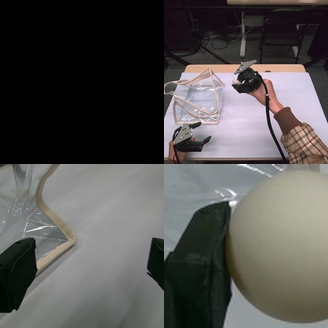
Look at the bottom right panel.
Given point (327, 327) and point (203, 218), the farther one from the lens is point (327, 327).
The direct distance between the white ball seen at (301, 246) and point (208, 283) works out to 23mm.
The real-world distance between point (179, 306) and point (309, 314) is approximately 31mm.
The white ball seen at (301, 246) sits 83mm from the camera.
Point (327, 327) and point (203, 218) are 241mm apart.
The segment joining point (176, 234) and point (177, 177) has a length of 64mm.
